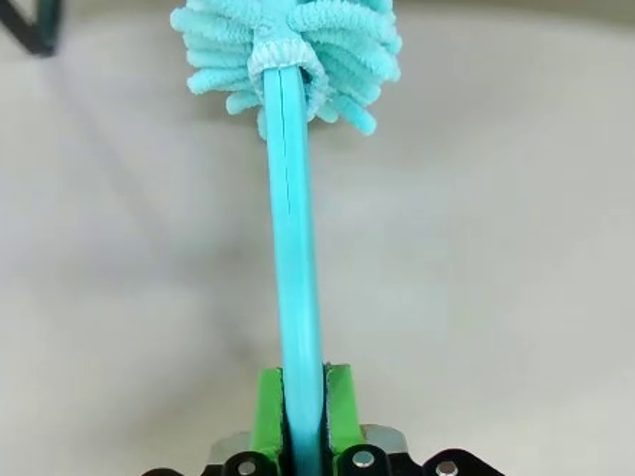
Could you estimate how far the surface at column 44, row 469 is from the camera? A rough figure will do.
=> 0.19 metres
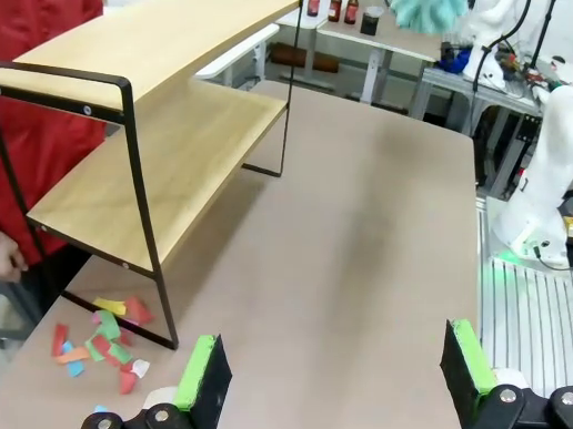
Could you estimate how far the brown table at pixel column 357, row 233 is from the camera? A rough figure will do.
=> 0.68 metres
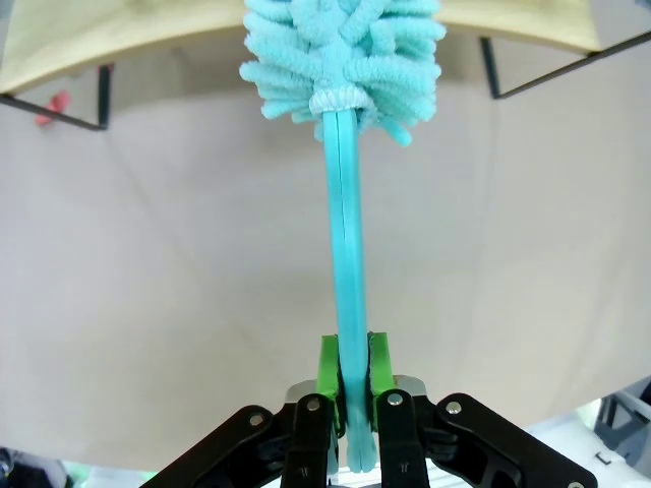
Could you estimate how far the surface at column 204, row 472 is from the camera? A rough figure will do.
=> 0.08 metres
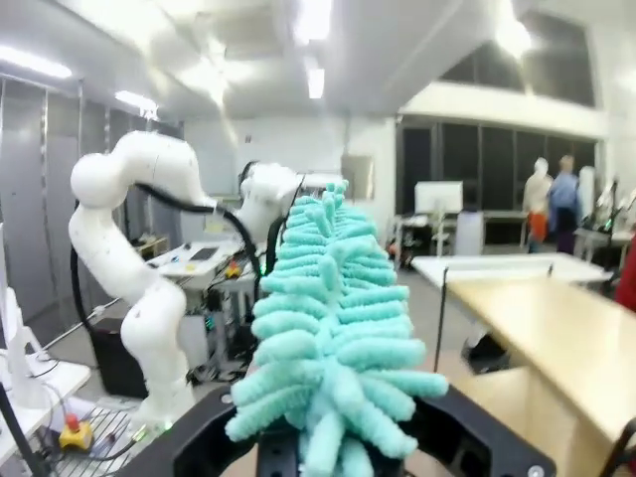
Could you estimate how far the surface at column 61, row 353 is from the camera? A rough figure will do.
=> 2.55 metres
